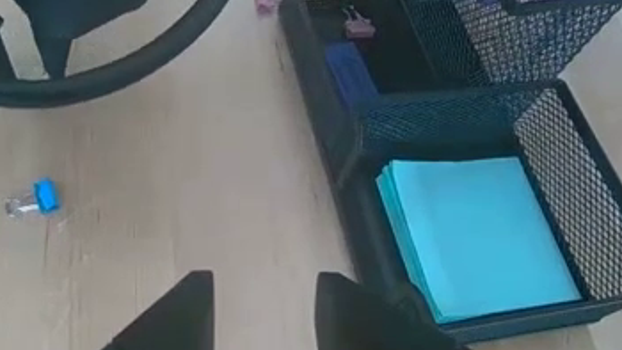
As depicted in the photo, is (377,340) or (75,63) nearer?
(377,340)

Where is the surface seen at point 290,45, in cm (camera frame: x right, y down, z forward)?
(-1.3, -7.1, 32.5)

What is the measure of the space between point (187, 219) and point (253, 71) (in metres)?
0.10

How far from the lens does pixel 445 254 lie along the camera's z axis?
0.27 meters

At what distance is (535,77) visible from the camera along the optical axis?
0.28 metres

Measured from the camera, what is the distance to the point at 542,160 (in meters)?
0.30

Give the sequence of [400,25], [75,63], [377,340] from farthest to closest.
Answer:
[400,25] > [75,63] > [377,340]

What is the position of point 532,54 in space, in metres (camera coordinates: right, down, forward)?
(0.095, -0.052, 0.276)

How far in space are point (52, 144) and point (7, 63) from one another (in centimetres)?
4.3

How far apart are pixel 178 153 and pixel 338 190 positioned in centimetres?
8.0

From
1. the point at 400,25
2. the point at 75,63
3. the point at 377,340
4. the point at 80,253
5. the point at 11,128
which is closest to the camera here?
the point at 377,340

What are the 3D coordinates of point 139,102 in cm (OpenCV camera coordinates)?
(-8.9, -3.8, 29.0)

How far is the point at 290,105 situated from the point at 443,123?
3.02 inches

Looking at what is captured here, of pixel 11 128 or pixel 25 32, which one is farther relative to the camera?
pixel 25 32

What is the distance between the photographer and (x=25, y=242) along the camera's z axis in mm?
240

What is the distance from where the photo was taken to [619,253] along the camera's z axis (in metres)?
0.27

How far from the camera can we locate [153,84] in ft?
0.98

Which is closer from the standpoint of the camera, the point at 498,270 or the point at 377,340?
the point at 377,340

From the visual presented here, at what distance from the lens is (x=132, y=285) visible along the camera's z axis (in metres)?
0.24

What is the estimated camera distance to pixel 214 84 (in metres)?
0.31

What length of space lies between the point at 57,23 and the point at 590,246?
9.53 inches

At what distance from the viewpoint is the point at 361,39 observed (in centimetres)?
33.6

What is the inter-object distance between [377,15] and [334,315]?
279mm
